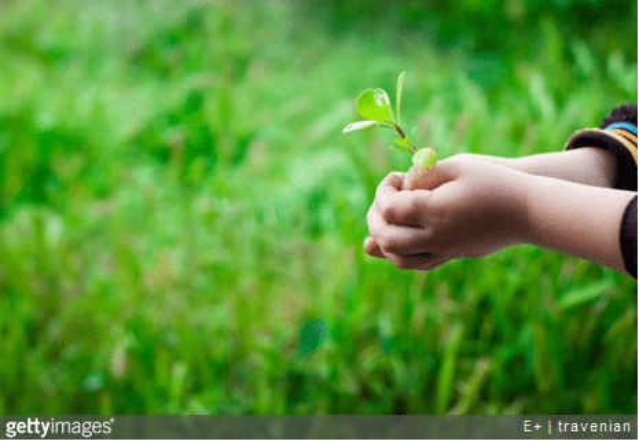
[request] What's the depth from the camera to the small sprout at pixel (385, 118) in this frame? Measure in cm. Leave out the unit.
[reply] 52.8
